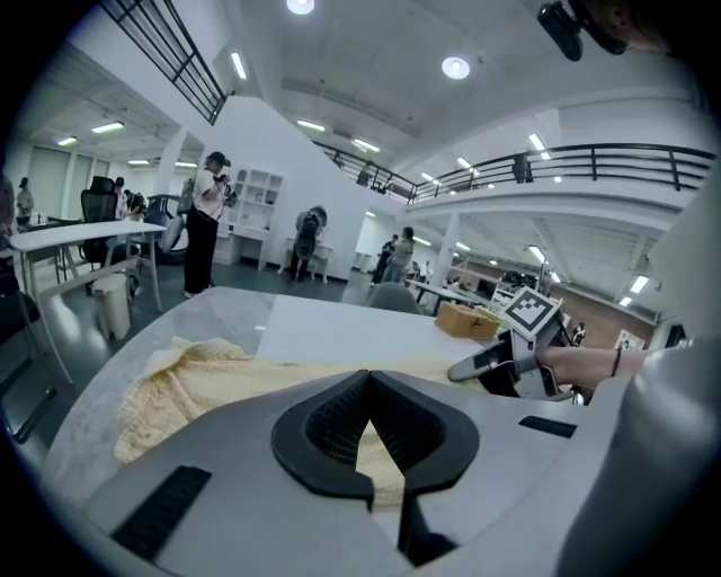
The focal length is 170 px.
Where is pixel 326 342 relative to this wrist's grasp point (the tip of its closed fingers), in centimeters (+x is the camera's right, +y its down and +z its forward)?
(-9.5, 6.7, 24.7)

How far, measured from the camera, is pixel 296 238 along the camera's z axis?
9.667ft

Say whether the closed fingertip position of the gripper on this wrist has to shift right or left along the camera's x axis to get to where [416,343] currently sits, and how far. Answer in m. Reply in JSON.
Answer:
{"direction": "right", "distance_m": 0.139}

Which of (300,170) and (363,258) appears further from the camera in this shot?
(363,258)

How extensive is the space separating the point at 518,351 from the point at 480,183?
15.524 ft

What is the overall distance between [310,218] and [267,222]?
98.7cm

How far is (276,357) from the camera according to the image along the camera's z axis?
261mm

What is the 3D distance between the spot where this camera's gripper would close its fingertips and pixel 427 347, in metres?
0.414

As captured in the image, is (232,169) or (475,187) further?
(475,187)

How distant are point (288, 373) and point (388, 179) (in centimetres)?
634.2

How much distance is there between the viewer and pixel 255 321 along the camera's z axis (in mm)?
333

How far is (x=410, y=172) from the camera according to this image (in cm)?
701.5

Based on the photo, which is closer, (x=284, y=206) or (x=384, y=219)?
(x=284, y=206)

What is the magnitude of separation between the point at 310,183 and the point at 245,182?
1330mm

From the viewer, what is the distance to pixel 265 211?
2979mm

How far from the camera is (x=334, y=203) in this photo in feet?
11.447

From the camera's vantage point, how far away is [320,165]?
3113mm

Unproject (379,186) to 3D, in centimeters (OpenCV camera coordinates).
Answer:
(44.8, -349.2, 540.8)

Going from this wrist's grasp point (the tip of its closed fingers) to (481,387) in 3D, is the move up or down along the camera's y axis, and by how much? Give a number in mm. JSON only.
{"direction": "down", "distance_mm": 104}

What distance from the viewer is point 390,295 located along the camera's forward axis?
0.944 meters

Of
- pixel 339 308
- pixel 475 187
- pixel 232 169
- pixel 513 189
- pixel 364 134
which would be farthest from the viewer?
pixel 364 134

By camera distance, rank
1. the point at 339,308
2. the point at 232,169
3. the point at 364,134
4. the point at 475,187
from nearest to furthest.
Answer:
the point at 339,308 → the point at 232,169 → the point at 475,187 → the point at 364,134

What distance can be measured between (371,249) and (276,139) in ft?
15.460

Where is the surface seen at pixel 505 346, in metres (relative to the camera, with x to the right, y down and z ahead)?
(0.194, 0.083, 0.192)

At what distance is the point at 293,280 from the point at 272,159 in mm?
2544

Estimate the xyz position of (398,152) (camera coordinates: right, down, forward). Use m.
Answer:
(1.507, -6.333, 6.742)

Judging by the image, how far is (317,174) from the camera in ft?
10.348
